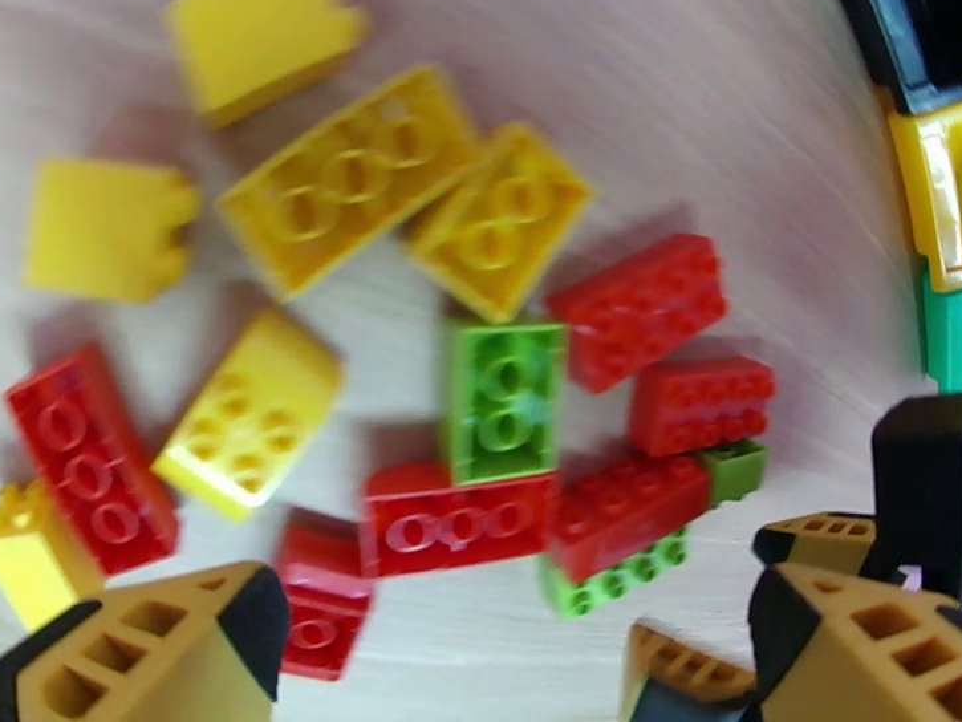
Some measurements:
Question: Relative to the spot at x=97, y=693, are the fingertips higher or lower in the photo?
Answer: Higher.

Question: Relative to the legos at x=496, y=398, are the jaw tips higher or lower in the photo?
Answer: Lower.

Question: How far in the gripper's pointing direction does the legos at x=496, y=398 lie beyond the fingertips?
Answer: 76 millimeters.

